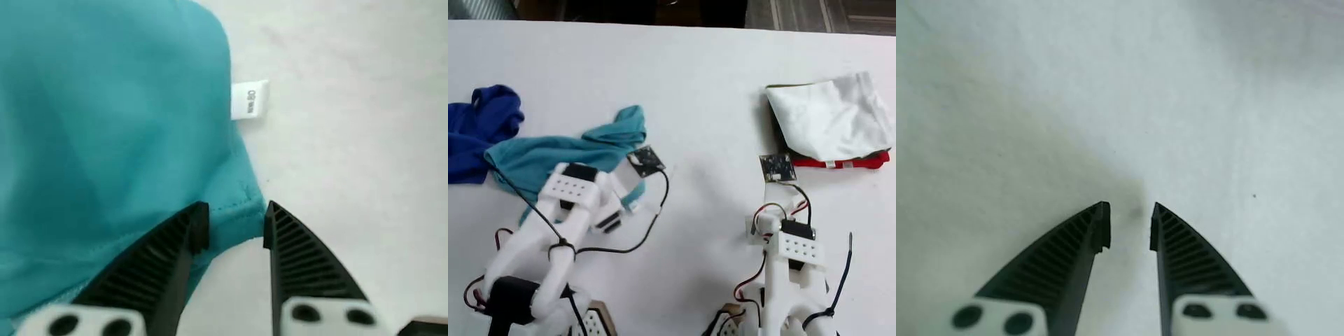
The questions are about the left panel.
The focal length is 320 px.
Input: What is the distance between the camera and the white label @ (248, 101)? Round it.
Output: I'd say 13 cm.
